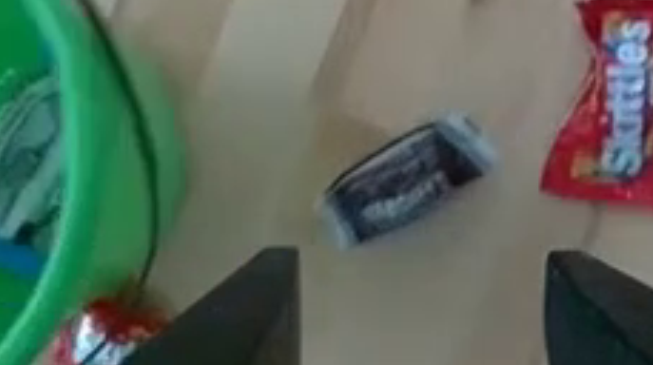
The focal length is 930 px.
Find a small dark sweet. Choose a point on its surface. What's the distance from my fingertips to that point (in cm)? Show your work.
Where the fingertips would meet: pixel (427, 289), depth ≈ 11.0 cm
Small dark sweet: pixel (403, 178), depth ≈ 34.1 cm
Forward = object depth - fingertip depth = 34.1 - 11.0 = 23.1 cm
Right of the fingertips ≈ 1.3 cm
Down from the fingertips ≈ -0.1 cm
Straight-line distance = √(forward² + right² + down²) = √(23.1² + 1.3² + (-0.1)²) = 23.1 cm
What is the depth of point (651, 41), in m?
0.321
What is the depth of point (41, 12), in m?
0.245
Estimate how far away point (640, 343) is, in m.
0.080
